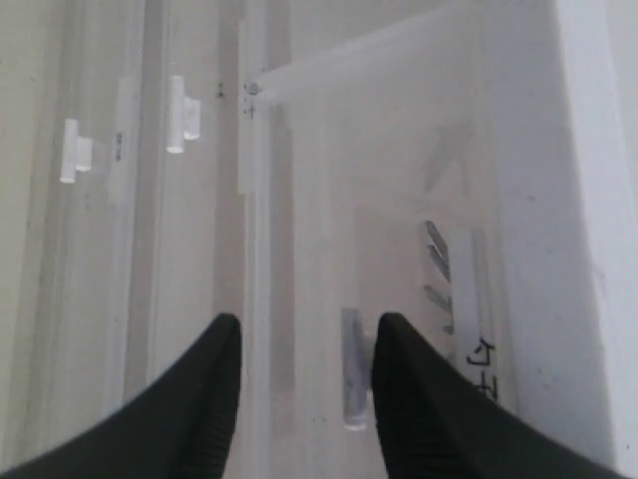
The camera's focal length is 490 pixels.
How much extra distance from the camera does the spot at pixel <34, 161> have compared with the spot at pixel <393, 429>?
1: 14 cm
2: 5 cm
3: 25 cm
4: 9 cm

1

Is it the spot at pixel <560, 90> or the spot at pixel <25, 56> that's closer to the camera?
1: the spot at pixel <560, 90>
2: the spot at pixel <25, 56>

1

hey which is further back, the spot at pixel <417, 436> or the spot at pixel <86, 419>
1: the spot at pixel <86, 419>
2: the spot at pixel <417, 436>

1

What distance is there between the spot at pixel <560, 90> and the spot at pixel <86, 419>?
1: 25 cm
2: 64 cm
3: 15 cm
4: 40 cm

1

What distance separates the spot at pixel <144, 402> from the camera?
1: 8 cm
2: 2 cm
3: 4 cm
4: 1 cm

1

What is the distance between the spot at pixel <25, 56> and the spot at pixel <144, 402>, measured point to point?
1: 24 cm
2: 48 cm

1

